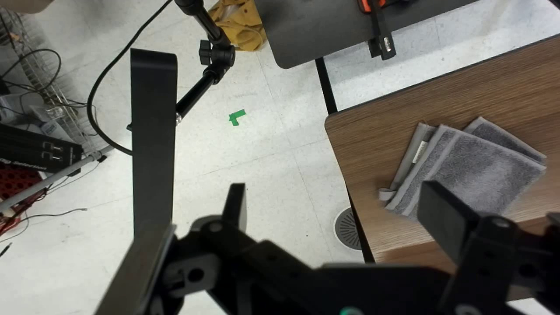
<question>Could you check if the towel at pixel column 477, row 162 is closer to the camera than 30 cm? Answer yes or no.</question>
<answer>No</answer>
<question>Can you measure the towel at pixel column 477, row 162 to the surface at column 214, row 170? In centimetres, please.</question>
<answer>116.5</answer>
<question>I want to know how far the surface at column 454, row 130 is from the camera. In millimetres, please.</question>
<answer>508</answer>
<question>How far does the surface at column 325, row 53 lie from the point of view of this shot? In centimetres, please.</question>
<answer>53.1</answer>
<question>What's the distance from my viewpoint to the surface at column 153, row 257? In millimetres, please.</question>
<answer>96</answer>
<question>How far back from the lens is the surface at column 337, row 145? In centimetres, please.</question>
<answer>56.3</answer>
